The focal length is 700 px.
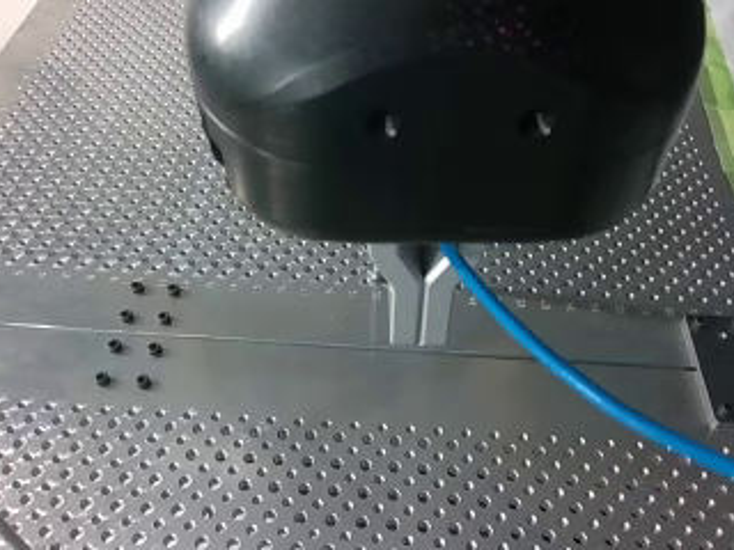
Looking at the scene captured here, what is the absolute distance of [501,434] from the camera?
0.494 metres

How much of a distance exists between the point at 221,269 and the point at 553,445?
0.999 feet

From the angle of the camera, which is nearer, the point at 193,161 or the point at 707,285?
the point at 707,285

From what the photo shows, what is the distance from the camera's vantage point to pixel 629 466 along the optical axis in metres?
0.479

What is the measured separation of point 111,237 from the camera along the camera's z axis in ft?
2.027

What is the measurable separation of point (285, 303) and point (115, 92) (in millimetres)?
358

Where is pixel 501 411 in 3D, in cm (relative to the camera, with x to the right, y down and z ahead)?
(9.8, 10.0, 50.6)

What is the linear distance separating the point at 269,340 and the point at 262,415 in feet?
0.223

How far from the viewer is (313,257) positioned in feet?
1.991

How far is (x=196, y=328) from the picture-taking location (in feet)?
1.810

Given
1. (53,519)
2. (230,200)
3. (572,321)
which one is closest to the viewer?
(53,519)

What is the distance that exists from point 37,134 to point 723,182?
0.683 metres

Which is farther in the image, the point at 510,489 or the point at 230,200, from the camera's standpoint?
the point at 230,200

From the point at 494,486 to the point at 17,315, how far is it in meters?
0.392

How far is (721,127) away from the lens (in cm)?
74.5

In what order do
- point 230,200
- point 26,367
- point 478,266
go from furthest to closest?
point 230,200
point 478,266
point 26,367

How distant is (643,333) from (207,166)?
427 mm

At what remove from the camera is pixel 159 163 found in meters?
0.687

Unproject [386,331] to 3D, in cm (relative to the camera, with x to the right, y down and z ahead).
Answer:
(1.6, 4.5, 55.4)

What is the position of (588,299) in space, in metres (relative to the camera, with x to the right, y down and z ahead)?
(0.184, 0.020, 0.580)

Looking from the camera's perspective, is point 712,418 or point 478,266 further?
point 478,266

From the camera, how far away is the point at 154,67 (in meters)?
0.798

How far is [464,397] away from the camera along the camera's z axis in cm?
51.4
